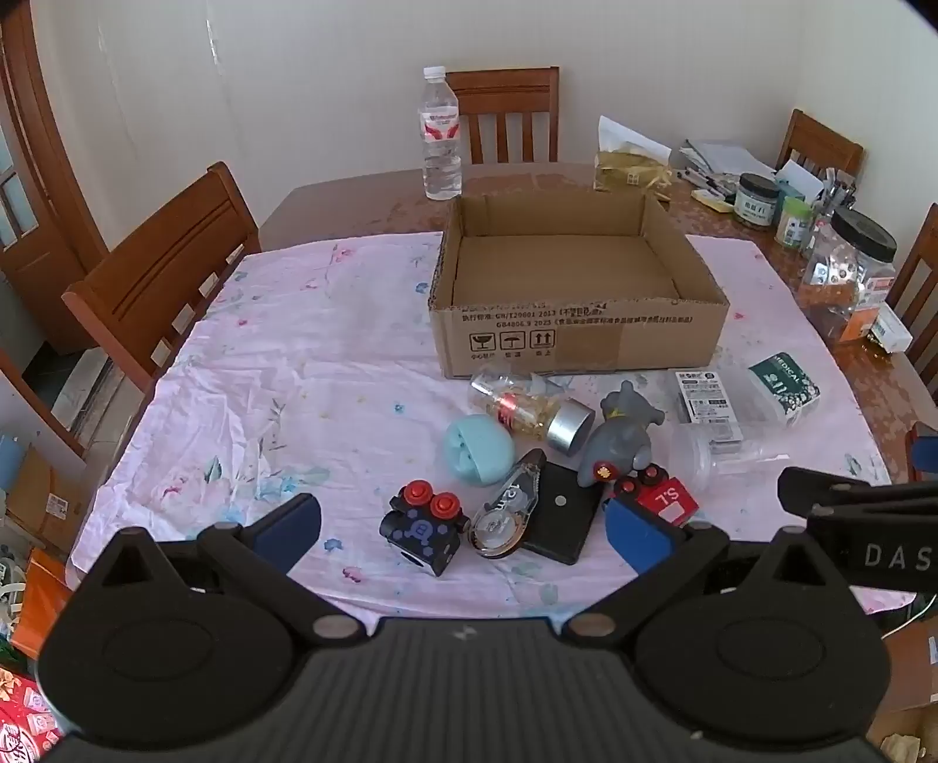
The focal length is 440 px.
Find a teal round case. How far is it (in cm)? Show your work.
Location: (478, 449)
Endpoints: (443, 455), (514, 445)
Size in the image = sqrt((514 - 443)^2 + (455 - 445)^2) = 72 px
Real size: about 5.1 cm
Distance = focal length * real size / size in the image = 440 * 5.1 / 72 = 31.2 cm
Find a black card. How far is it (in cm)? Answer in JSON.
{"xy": [563, 517], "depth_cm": 28.1}
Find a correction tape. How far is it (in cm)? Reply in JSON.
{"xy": [510, 511], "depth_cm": 27.6}
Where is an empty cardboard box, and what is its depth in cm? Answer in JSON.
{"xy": [578, 288], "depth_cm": 44.2}
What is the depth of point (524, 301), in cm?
43.2
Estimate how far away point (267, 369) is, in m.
0.41
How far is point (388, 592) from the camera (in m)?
0.26
